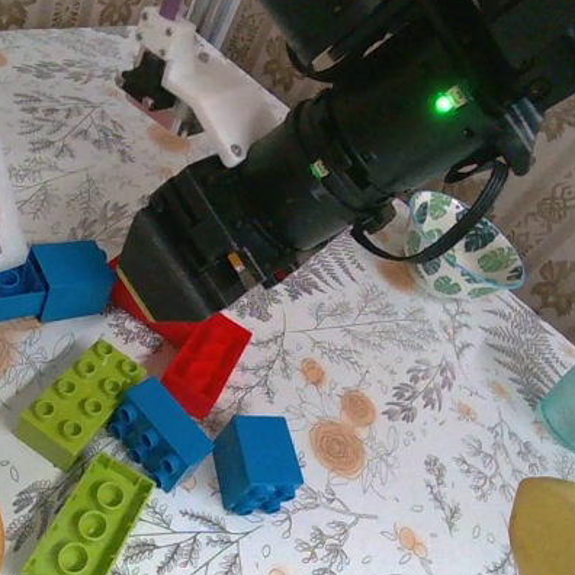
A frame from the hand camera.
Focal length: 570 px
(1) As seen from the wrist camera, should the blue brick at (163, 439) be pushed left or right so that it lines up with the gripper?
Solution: right
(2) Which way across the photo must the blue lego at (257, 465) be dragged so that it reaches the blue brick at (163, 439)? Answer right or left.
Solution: left
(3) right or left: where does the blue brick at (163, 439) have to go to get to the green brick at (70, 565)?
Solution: left
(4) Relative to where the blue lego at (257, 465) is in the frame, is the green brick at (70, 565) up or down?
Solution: down
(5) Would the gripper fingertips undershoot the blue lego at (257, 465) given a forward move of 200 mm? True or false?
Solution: false
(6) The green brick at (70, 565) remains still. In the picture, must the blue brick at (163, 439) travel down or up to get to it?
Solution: down
